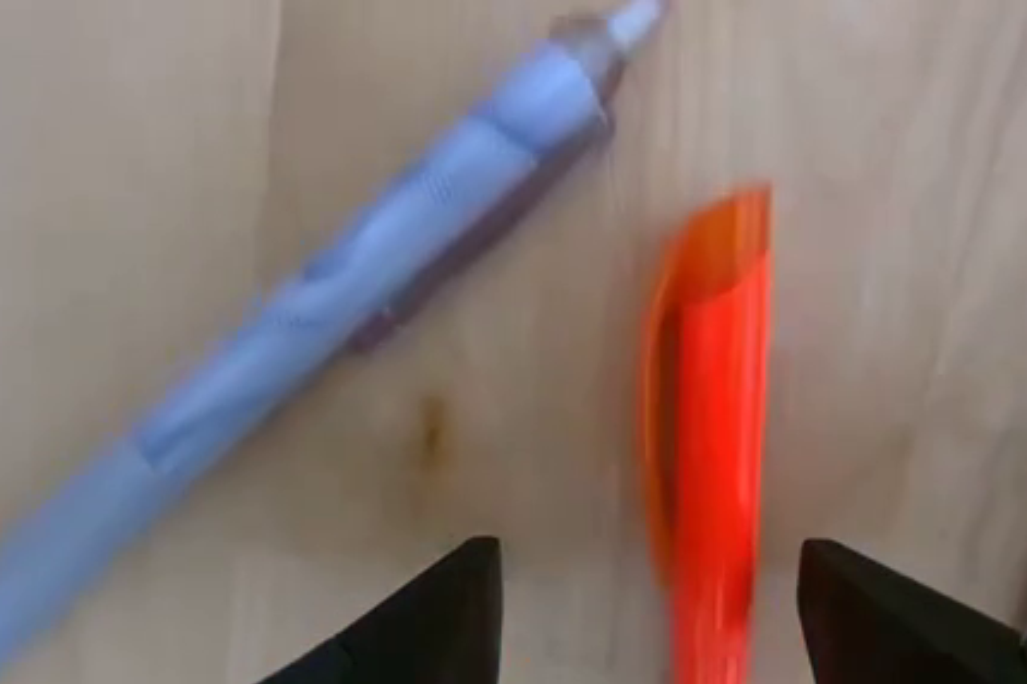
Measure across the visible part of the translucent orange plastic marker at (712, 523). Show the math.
Real span ≈ 1.5 cm
Endpoints: (648, 520), (755, 526)
Span in the image = √((755 - 648)² + (526 - 520)²) = 107 px
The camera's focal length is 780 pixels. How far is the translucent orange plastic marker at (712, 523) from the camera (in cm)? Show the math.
Depth = focal length · real span / span in the image = 780 · 1.5 / 107 = 10.9 cm
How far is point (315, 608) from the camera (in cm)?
11.7
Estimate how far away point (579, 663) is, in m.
0.121
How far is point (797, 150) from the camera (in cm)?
10.4
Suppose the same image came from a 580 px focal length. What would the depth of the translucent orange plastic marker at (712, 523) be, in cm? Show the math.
Depth = focal length · real span / span in the image = 580 · 1.5 / 107 = 8.1 cm
